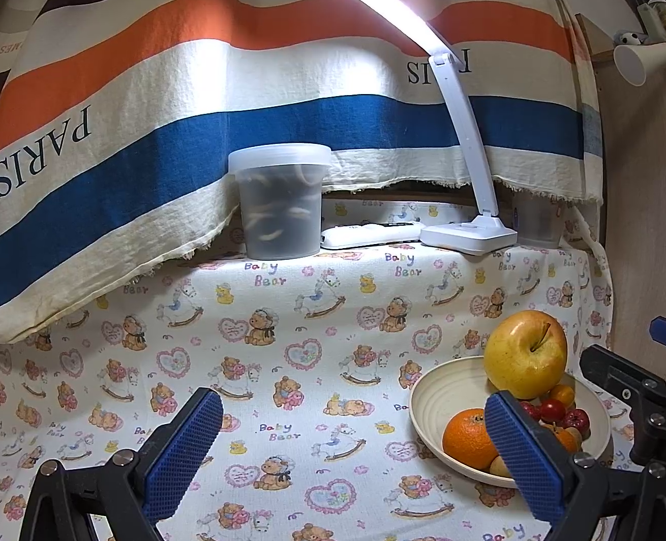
<question>Hey, which is nearer the camera, the spot at (281,55) or the spot at (410,505)?</question>
<answer>The spot at (410,505)</answer>
<question>Camera-to-spot at (409,483) range? Report lengths in centimetres.</question>
<answer>18.6 cm</answer>
<question>From this vantage point, how far off is the spot at (595,452)? Report lengths in centimetres.</question>
<answer>14.7 cm</answer>
<question>Find the real distance, not the image one, between the spot at (399,449) and the spot at (152,378). Report lengths in centimetres.</question>
<answer>24.9 cm</answer>
<question>What's the range from the camera to the spot at (152,378)? Report lengths in centimetres.</question>
<answer>26.8 cm</answer>
<question>Can you measure the spot at (595,452) to the spot at (410,505)? Report lengths in centimetres.</question>
<answer>15.6 cm</answer>
<question>Camera-to-spot at (399,449) range? Report lengths in centimetres.</question>
<answer>22.5 cm</answer>
<question>Does the spot at (276,276) sit beyond the 10 cm mark from the camera? (Y/N)</question>
<answer>Y</answer>
